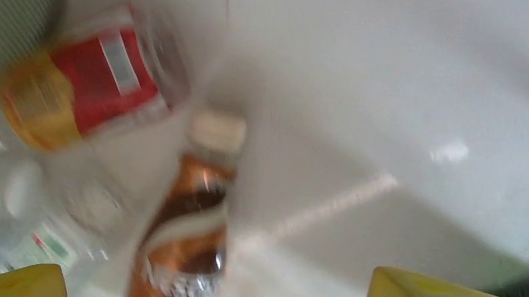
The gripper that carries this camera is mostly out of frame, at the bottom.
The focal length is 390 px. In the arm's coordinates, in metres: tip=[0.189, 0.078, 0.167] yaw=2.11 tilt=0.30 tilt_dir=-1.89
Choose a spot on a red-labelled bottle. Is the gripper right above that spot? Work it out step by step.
Red-labelled bottle: at (84, 81)
Where the gripper would land: (267, 141)
Gap right in the picture ~ -0.086 m
Gap up in the picture ~ 0.039 m
Picture right, in the arm's axes = (cos(yaw), sin(yaw)) = (cos(2.11), sin(2.11)) = (-0.513, 0.858)
Picture up, in the arm's axes = (-sin(yaw), cos(yaw)) = (-0.858, -0.513)
Move = gap right * picture right + gap up * picture up = -0.086 * (-0.513, 0.858) + 0.039 * (-0.858, -0.513) = (0.011, -0.094) m
New position = tip + move = (0.189, 0.078) + (0.011, -0.094) = (0.200, -0.016) m
Length of the move = sqrt(0.011**2 + (-0.094)**2) = 0.095 m
Lined up (within 0.02 m)? 0.095 >= 0.02, so no
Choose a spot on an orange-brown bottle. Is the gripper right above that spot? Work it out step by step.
Orange-brown bottle: at (179, 274)
Where the gripper would land: (267, 141)
Gap right in the picture ~ -0.041 m
Gap up in the picture ~ -0.064 m
Picture right, in the arm's axes = (cos(yaw), sin(yaw)) = (cos(2.11), sin(2.11)) = (-0.513, 0.858)
Picture up, in the arm's axes = (-sin(yaw), cos(yaw)) = (-0.858, -0.513)
Move = gap right * picture right + gap up * picture up = -0.041 * (-0.513, 0.858) + (-0.064) * (-0.858, -0.513) = (0.076, -0.002) m
New position = tip + move = (0.189, 0.078) + (0.076, -0.002) = (0.265, 0.076) m
Length of the move = sqrt(0.076**2 + (-0.002)**2) = 0.076 m
Lined up (within 0.02 m)? 0.076 >= 0.02, so no
